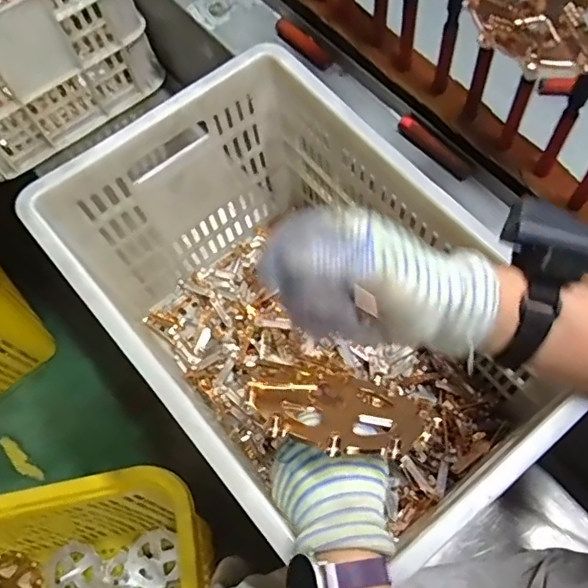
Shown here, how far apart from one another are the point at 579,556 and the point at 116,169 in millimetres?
586

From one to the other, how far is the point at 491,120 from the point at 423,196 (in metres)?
0.175

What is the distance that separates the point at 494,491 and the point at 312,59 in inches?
21.31

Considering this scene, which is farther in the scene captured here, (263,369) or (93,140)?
(93,140)

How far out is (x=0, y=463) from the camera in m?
1.353

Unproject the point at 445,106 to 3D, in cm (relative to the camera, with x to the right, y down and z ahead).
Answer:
(17.1, -20.6, 60.7)

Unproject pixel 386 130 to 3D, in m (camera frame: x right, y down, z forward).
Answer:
(0.110, -0.187, 0.636)

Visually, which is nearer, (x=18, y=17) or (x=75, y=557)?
(x=18, y=17)

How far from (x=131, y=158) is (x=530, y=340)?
1.358ft

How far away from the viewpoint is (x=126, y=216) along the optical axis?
0.595 meters

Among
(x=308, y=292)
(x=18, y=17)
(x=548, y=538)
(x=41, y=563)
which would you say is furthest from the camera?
(x=41, y=563)

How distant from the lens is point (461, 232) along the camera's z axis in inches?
18.48

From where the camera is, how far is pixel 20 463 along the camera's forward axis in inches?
51.73

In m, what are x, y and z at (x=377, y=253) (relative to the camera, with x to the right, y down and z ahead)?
(0.049, -0.022, 0.311)

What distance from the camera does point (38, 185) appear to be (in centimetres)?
51.6

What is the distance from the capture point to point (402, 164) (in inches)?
19.68

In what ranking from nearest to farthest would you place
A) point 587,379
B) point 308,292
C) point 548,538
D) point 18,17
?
point 308,292 → point 587,379 → point 548,538 → point 18,17

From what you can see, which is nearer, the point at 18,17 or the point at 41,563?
the point at 18,17

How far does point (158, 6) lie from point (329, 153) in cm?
38.4

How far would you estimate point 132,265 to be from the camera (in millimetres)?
652

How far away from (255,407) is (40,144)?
2.198 ft

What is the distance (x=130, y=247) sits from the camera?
2.069ft

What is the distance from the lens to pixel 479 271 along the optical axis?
13.42 inches
